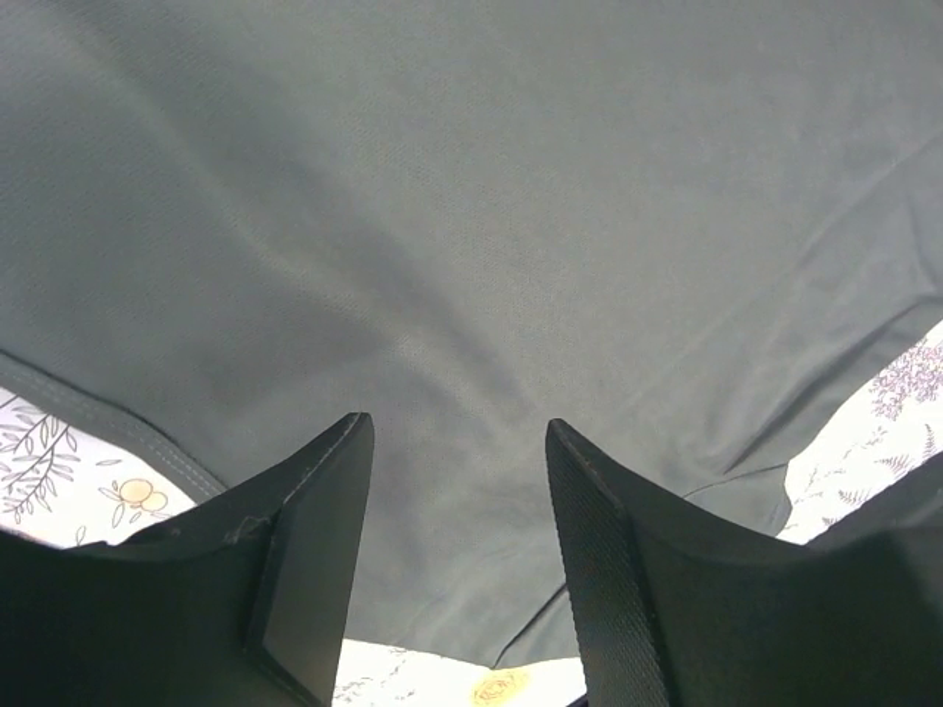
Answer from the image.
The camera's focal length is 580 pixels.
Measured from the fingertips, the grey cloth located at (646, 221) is 129 millimeters away.
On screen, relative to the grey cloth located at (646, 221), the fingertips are lower.
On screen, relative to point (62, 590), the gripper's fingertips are higher.
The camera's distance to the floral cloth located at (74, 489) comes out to 189 millimeters.
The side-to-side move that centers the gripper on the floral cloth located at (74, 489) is 126 millimeters to the left.
